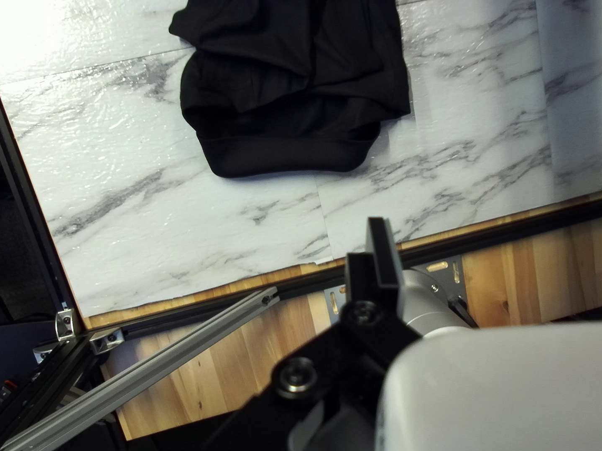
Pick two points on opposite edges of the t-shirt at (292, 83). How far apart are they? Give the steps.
True size ≈ 25.2 cm
Edges: (181, 90), (407, 77)
Apparent size = sqrt((407 - 181)^2 + (90 - 77)^2) = 226 px
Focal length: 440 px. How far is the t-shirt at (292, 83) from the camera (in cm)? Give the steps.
Distance from the camera = focal length * true size / apparent size = 440 * 25.2 / 226 = 49.1 cm
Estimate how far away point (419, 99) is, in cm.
53.2
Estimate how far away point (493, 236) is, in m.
0.575
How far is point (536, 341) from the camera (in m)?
0.075
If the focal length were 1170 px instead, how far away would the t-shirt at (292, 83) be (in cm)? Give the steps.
Distance from the camera = focal length * true size / apparent size = 1170 * 25.2 / 226 = 130.5 cm
